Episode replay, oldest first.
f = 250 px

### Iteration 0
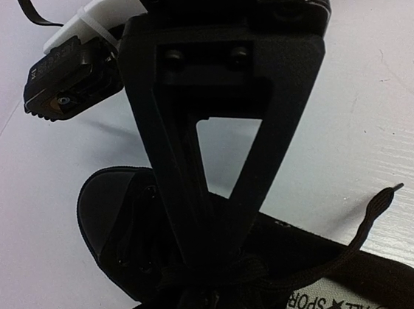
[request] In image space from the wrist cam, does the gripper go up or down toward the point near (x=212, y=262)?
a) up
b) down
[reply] a

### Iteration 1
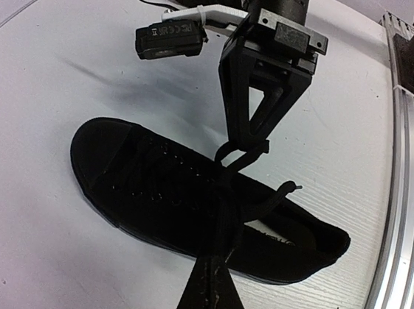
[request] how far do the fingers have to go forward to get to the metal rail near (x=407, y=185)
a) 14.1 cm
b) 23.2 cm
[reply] a
